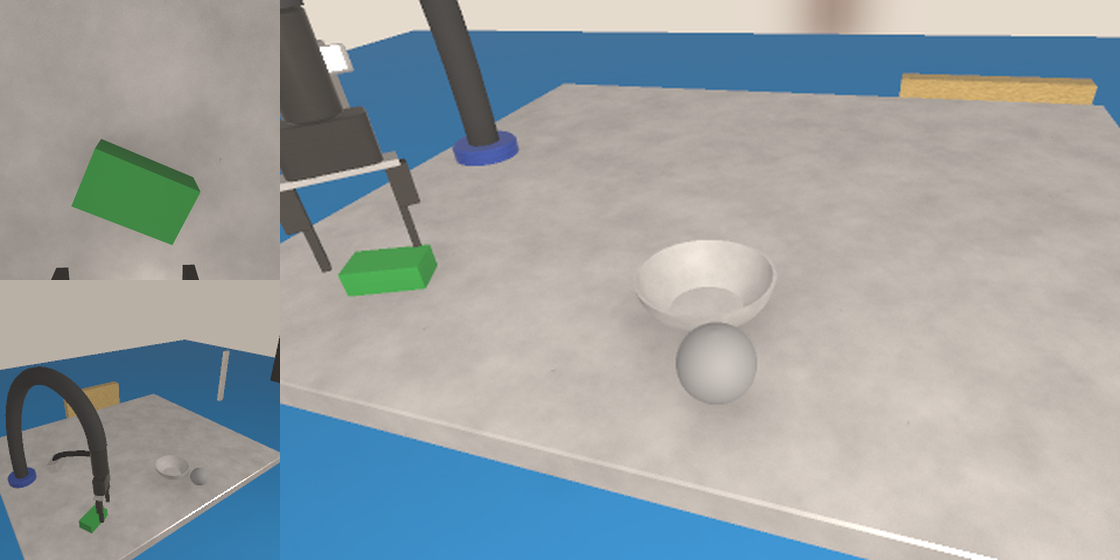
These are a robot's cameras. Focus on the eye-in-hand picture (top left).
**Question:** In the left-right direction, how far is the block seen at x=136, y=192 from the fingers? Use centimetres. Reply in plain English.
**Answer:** With respect to the gripper tips, the lateral displacement of the block seen at x=136, y=192 is 0.6 cm to the right.

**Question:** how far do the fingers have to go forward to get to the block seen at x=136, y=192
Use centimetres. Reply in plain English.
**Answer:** Counting only the direction the gripper points, the block seen at x=136, y=192 is ahead of the jaw tips by 2.3 cm.

